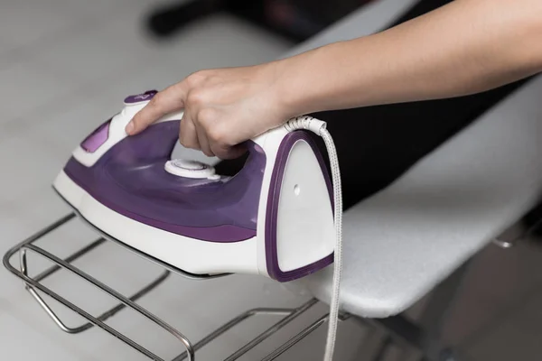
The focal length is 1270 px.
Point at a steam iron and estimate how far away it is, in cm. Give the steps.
Position in the image: (210, 201)
Endpoints: (63, 169), (340, 228)
Apparent size = √((340 - 63)² + (228 - 169)²) = 283 px
Physical size ≈ 26.0 cm
Depth = focal length · physical size / apparent size = 1270 · 26.0 / 283 = 116.7 cm
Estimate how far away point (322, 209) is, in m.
1.15
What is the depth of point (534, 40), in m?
1.04
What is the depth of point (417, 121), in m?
1.42
